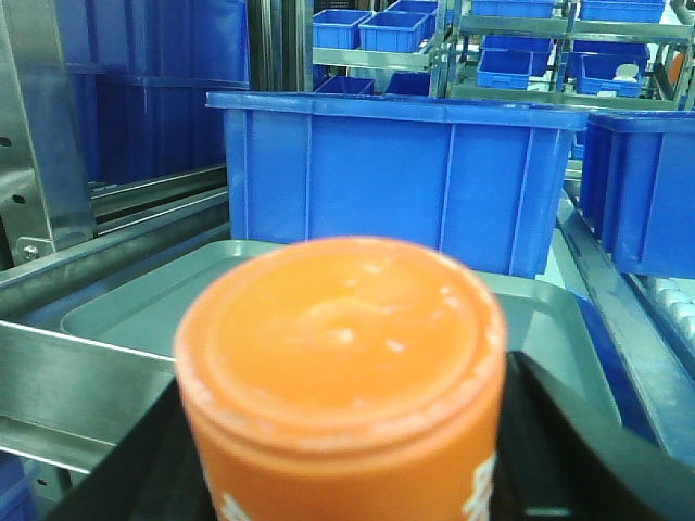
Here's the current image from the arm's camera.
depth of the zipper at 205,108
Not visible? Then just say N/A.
N/A
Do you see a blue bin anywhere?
Yes
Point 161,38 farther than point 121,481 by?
714 millimetres
